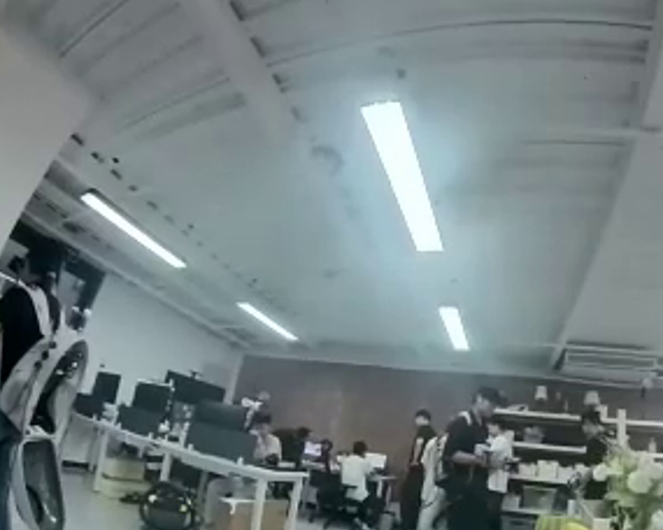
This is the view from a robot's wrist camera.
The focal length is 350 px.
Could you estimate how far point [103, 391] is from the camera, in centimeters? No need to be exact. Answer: roughly 386 centimeters
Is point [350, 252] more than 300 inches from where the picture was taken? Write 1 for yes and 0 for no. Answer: 0
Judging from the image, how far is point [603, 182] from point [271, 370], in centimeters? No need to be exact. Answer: roughly 524 centimeters
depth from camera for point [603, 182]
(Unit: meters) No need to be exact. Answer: roughly 1.95 meters
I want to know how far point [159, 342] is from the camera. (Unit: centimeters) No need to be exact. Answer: roughly 500 centimeters
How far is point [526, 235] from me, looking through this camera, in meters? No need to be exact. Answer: roughly 2.63 meters
